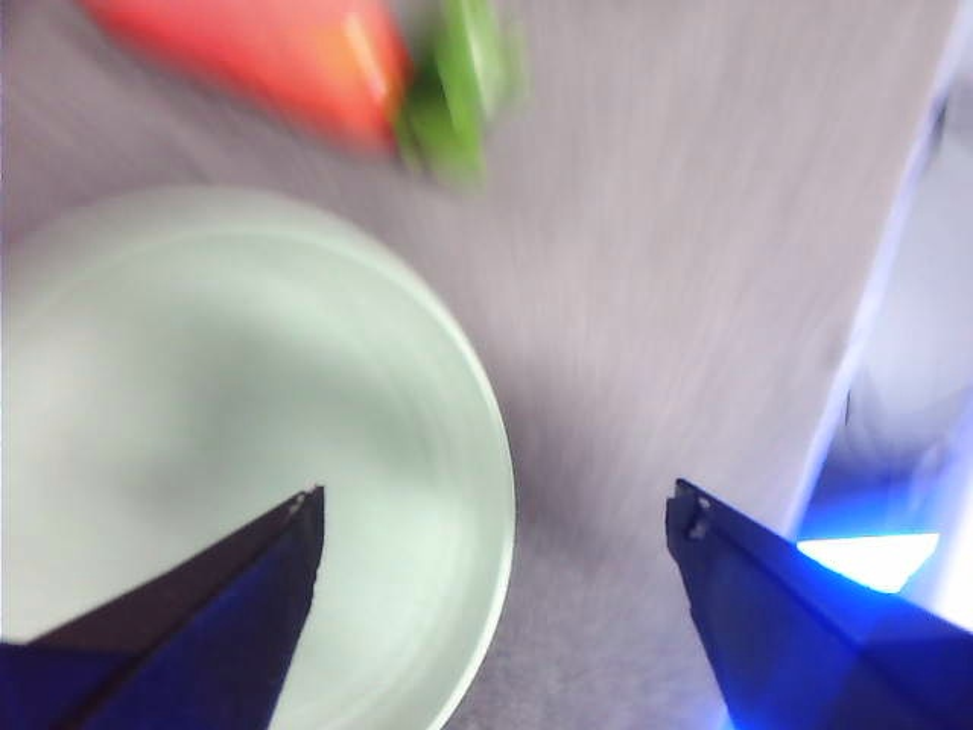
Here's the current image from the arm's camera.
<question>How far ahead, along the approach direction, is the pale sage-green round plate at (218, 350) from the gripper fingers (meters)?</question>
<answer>Roughly 0.121 meters</answer>
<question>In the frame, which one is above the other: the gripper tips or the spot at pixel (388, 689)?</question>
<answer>The gripper tips</answer>
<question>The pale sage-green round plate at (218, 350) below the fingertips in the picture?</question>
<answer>No</answer>
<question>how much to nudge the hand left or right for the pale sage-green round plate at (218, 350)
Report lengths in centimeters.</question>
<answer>Left: 10.1 centimeters</answer>
